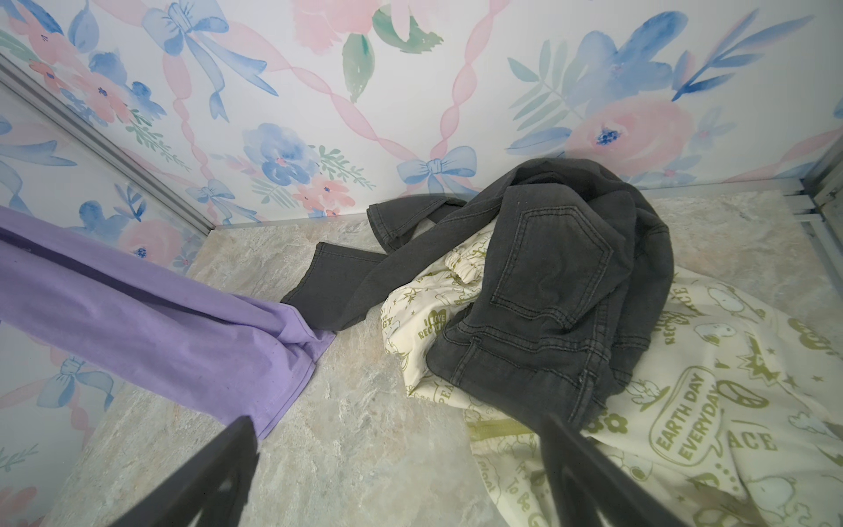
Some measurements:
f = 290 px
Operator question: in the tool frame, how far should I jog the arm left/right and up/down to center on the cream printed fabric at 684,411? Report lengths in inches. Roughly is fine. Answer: Right 9 inches; down 5 inches
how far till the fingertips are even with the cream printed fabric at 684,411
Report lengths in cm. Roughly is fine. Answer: 10 centimeters
